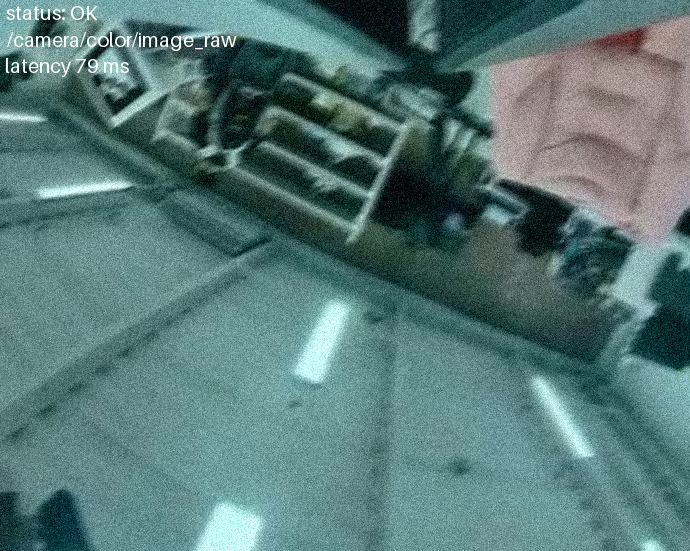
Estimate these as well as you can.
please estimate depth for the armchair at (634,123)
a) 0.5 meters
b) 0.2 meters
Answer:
a
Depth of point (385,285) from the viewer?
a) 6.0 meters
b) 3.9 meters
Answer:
b
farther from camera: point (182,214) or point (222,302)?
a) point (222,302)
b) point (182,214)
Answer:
b
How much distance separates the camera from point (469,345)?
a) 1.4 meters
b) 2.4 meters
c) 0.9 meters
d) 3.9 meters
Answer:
d
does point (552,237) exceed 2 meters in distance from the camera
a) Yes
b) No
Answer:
a
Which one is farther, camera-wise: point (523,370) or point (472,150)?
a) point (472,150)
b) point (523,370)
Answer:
b
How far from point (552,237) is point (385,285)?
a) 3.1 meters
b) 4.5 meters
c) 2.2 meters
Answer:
c
